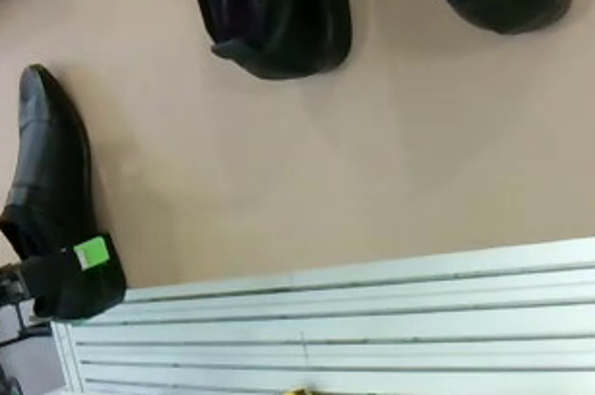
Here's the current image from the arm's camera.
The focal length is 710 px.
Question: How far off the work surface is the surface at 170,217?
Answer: 0 mm

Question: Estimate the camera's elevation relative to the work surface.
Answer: 434 mm

